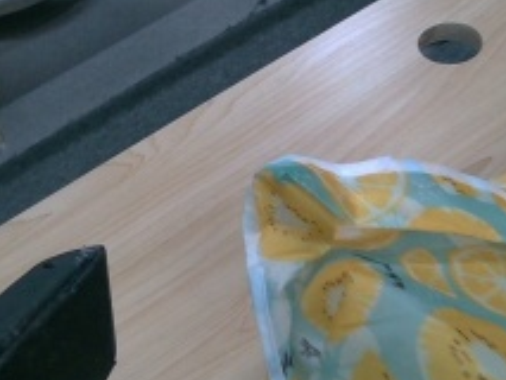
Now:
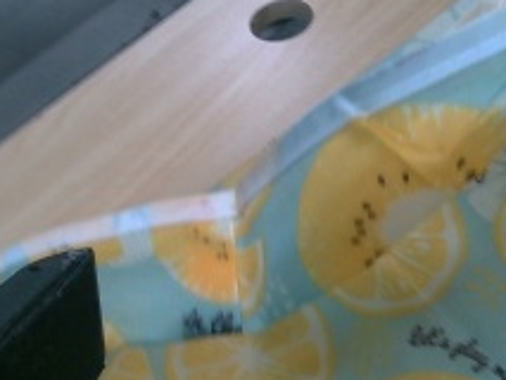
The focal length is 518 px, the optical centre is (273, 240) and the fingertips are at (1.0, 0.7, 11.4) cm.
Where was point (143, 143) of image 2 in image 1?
[312, 140]
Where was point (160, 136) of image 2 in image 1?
[329, 137]
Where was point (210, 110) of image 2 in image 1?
[378, 119]
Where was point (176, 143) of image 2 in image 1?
[345, 145]
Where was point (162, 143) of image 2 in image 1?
[331, 144]
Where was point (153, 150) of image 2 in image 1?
[321, 148]
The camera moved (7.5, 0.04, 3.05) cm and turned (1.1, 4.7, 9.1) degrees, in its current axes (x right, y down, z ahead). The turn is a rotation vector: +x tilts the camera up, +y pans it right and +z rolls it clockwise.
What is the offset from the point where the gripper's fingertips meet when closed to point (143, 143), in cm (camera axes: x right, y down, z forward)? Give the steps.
In image 1: (312, 140)
Lens distortion: small
Corrected for the turn = (312, 140) rotated by (-1.1, -4.7, -9.1) degrees = (254, 149)
Disparity in x = 254 - 143 = 111 px
Pixels from centre = 254 - 273 = -19 px
Depth = (focal length * move right - pixels from centre * move ahead) / disparity = (518 * 7.5 - (-19) * 3.05) / 111 = (3885 - (-57.95)) / 111 = 3942.95 / 111 = 35.5 cm
Right of the camera = (x - centre x) * depth / focal length = (143 - 273) * 35.5 / 518 = -8.9 cm
Down from the camera = (y - centre y) * depth / focal length = (143 - 240) * 35.5 / 518 = -6.6 cm
From the fingertips = (right, down, depth) - fingertips = (-8.9, -6.6, 35.5) - (1.0, 0.7, 11.4) = (-9.9, -7.3, 24.1) cm
Between the fingers? no
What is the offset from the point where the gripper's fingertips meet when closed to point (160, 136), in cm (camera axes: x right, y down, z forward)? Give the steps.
In image 1: (329, 137)
Lens distortion: small
Corrected for the turn = (329, 137) rotated by (-1.1, -4.7, -9.1) degrees = (270, 144)
Disparity in x = 270 - 160 = 110 px
Pixels from centre = 270 - 273 = -3 px
Depth = (focal length * move right - pixels from centre * move ahead) / disparity = (518 * 7.5 - (-3) * 3.05) / 110 = (3885 - (-9.15)) / 110 = 3894.15 / 110 = 35.4 cm
Right of the camera = (x - centre x) * depth / focal length = (160 - 273) * 35.4 / 518 = -7.7 cm
Down from the camera = (y - centre y) * depth / focal length = (136 - 240) * 35.4 / 518 = -7.1 cm
From the fingertips = (right, down, depth) - fingertips = (-7.7, -7.1, 35.4) - (1.0, 0.7, 11.4) = (-8.7, -7.8, 24.0) cm
Between the fingers? no
